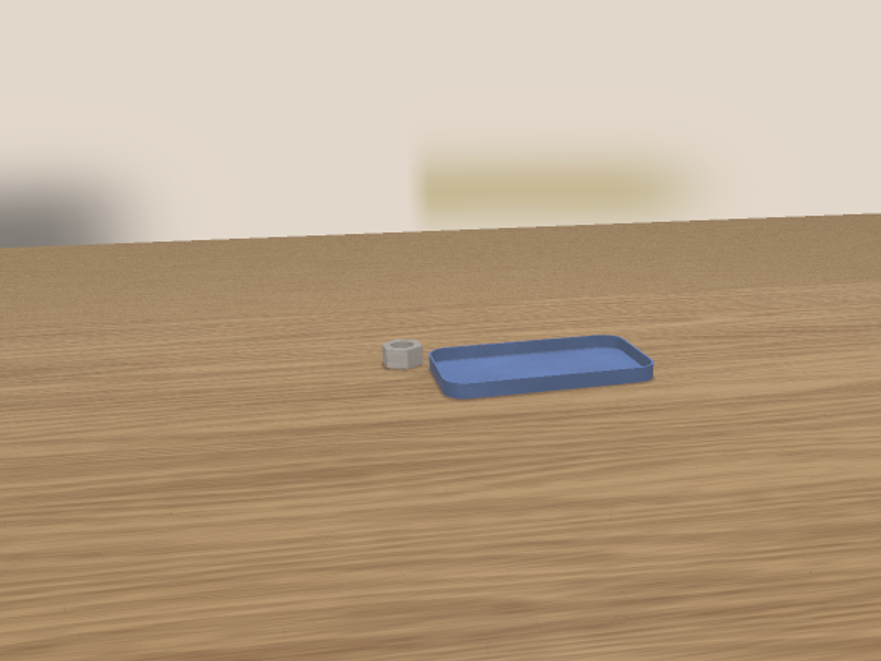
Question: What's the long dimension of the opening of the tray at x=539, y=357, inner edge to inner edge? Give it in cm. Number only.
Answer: 17.5

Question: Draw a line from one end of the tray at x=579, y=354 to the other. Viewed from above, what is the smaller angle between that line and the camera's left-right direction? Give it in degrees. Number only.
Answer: 10

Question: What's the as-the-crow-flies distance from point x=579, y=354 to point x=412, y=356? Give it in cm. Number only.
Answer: 14.9

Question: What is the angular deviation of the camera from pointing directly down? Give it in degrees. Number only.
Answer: 74

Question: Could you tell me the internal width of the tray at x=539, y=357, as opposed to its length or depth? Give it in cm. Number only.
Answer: 9.7

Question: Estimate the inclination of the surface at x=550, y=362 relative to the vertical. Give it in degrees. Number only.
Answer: 90

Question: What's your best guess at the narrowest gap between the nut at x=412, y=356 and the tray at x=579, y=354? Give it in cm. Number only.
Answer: 0.8

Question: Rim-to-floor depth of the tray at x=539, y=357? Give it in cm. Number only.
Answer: 1.1

